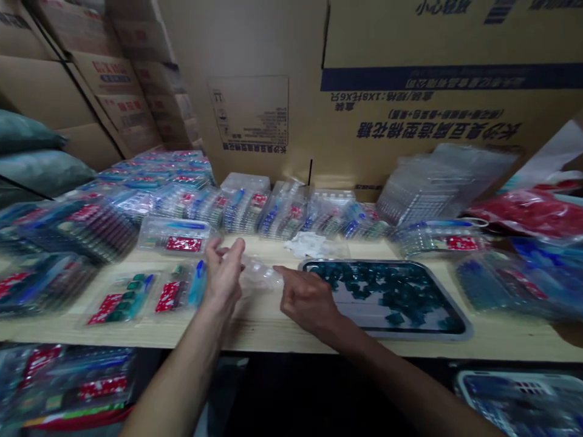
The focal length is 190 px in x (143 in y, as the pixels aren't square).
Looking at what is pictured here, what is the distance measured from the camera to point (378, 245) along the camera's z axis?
0.57m

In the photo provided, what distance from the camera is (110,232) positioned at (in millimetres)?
482

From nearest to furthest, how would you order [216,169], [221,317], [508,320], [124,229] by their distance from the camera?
[221,317] → [508,320] → [124,229] → [216,169]

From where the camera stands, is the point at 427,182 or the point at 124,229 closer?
the point at 427,182

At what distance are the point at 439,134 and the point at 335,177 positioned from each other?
32.1cm

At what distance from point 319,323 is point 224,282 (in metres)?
0.15

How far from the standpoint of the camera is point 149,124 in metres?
1.59

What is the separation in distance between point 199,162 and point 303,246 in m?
0.75

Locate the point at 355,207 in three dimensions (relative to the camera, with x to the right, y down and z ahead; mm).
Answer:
(190, -40, 587)

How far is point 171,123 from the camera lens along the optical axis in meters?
1.79

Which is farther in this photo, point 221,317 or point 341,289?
point 341,289

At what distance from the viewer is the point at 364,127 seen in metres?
0.57

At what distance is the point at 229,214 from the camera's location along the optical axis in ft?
1.75

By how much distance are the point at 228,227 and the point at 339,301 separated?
0.39 metres

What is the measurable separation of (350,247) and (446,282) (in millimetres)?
229

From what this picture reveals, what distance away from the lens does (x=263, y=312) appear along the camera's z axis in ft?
1.30

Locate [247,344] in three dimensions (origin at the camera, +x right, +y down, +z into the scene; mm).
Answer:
(-78, 299, 334)

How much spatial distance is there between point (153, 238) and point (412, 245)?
2.025 ft

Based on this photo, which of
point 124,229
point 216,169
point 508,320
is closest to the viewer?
point 508,320

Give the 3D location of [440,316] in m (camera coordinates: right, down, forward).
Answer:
(0.291, 0.255, 0.389)

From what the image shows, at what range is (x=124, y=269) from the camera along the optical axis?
48.2 centimetres

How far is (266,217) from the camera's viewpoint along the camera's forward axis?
508 millimetres

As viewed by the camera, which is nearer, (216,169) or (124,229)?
(124,229)
